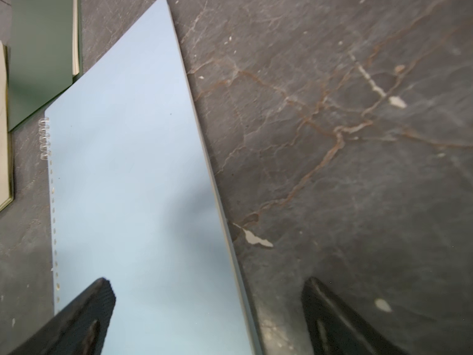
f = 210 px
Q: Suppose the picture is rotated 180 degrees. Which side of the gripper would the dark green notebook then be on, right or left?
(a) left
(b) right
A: (b)
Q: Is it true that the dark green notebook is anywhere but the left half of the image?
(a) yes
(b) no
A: (b)
